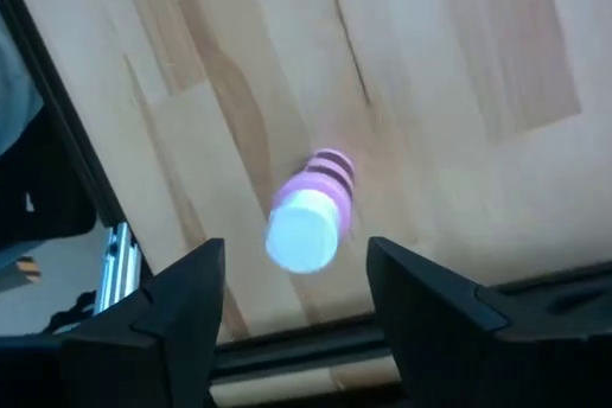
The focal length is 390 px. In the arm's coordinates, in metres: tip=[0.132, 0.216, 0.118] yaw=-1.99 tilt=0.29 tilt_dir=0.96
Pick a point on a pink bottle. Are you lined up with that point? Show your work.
Pink bottle: pixel (311, 216)
Spot straight below the gripper: (323, 218)
Offset right in the picture ≈ -0.004 m
Offset up in the picture ≈ 0.002 m
Picture right, in the arm's axes = (cos(yaw), sin(yaw)) = (cos(-1.99), sin(-1.99)) = (-0.407, -0.913)
Picture up, in the arm's axes = (-sin(yaw), cos(yaw)) = (0.913, -0.407)
Move = offset right × picture right + offset up × picture up = -0.004 × (-0.407, -0.913) + 0.002 × (0.913, -0.407) = (0.003, 0.003) m
Target = tip + move = (0.132, 0.216) + (0.003, 0.003) = (0.135, 0.219) m
Length of the move = √(0.003² + 0.003²) = 0.004 m
Lined up (within 0.02 m)? 0.004 < 0.02, so yes
